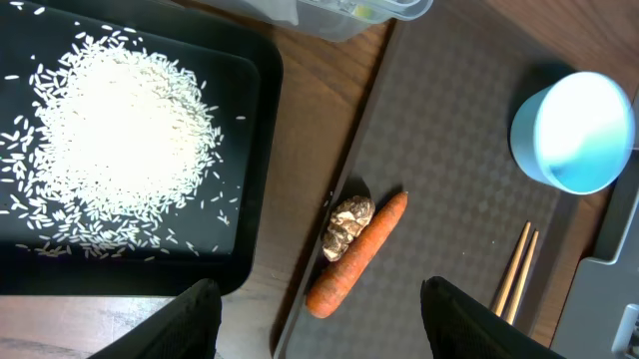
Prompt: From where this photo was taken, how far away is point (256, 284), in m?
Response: about 0.278 m

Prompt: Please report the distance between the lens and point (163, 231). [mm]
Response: about 246 mm

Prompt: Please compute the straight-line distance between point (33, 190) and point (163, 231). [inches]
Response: about 3.4 in

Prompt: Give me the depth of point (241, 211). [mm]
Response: about 264 mm

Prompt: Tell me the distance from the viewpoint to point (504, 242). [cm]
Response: about 36.6 cm

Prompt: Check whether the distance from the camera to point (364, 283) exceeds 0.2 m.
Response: yes

